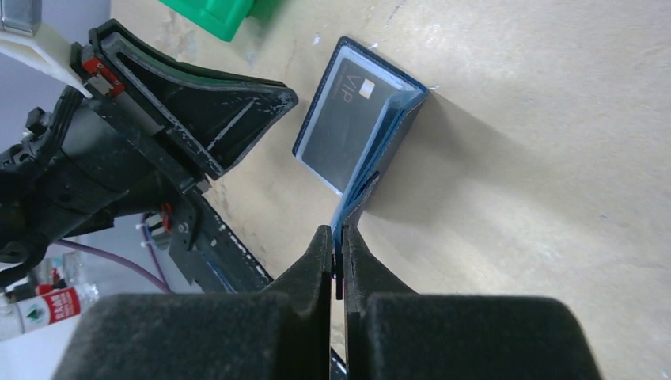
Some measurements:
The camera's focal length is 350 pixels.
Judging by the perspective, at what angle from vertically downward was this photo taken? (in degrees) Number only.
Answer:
41
